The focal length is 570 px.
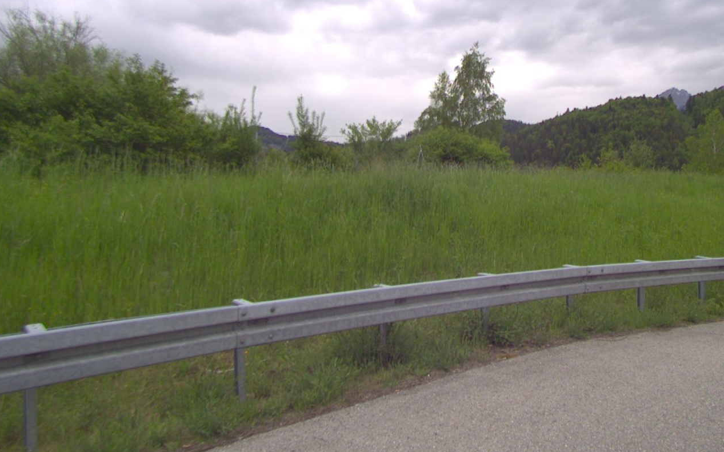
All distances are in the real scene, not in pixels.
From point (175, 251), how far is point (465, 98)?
127ft

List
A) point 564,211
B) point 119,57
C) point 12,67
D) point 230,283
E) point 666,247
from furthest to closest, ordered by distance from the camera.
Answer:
point 119,57 > point 12,67 > point 564,211 > point 666,247 > point 230,283

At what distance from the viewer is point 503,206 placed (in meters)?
10.4

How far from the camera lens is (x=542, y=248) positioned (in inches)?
367

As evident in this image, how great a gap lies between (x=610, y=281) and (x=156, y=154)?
10.5 m

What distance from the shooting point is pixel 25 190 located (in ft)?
25.3

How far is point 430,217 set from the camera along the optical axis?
383 inches

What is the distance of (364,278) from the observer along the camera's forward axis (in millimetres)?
7759

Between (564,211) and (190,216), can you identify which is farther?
(564,211)

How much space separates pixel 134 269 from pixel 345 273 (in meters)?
2.54

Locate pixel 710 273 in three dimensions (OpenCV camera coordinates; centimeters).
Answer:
(467, 62, 723)

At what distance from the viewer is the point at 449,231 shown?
9877 mm

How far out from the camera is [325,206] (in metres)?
9.72

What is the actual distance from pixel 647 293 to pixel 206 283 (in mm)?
5524

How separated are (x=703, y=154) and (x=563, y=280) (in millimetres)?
59487

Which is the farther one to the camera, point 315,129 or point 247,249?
point 315,129

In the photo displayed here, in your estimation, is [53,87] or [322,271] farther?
[53,87]

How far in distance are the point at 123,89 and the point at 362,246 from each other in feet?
24.4

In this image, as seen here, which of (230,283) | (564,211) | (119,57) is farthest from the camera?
(119,57)

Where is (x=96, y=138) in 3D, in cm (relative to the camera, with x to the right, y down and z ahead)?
(-564, -181, 1267)

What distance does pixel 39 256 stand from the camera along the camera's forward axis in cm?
660

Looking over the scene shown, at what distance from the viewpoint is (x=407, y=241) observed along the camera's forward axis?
8.92 metres

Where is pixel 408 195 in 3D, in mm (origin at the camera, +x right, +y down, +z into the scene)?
(853, -530, 10102)
